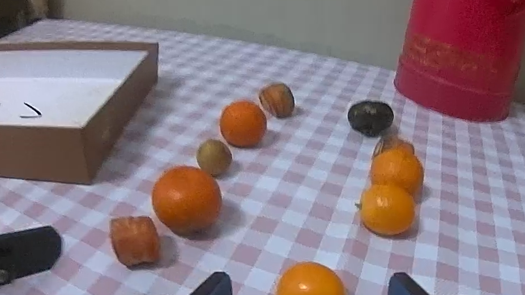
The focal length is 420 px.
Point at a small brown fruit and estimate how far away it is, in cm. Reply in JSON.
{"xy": [214, 156], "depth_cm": 29.0}
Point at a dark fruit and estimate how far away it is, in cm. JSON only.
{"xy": [368, 118], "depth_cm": 37.4}
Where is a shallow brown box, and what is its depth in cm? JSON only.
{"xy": [12, 110], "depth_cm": 34.4}
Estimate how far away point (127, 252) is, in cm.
20.7
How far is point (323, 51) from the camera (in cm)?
61.5
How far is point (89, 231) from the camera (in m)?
0.234
